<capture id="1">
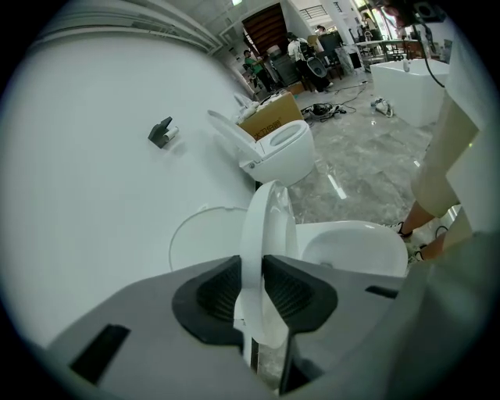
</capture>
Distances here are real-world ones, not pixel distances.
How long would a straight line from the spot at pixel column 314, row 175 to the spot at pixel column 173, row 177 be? About 118.2 cm apart.
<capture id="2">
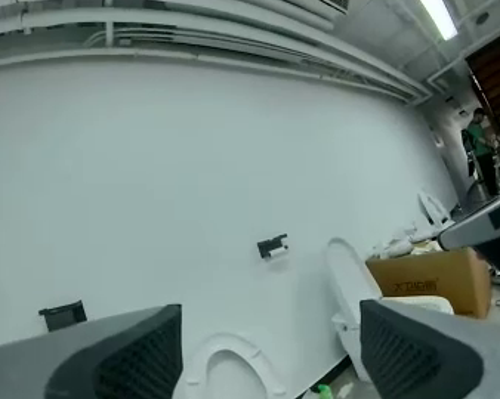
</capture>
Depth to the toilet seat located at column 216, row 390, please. Approximately 71.6 cm.
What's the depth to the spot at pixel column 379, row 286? It's roughly 158.4 cm from the lens.
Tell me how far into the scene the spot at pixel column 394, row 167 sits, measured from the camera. Somewhere near 244.1 cm.
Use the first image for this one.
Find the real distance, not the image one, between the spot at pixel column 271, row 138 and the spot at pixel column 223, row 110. About 95.4 cm, straight-line.
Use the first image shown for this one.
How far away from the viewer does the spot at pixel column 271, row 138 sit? Somewhere near 108.1 cm.
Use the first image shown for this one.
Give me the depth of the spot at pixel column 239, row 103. Looks like 223.2 cm.
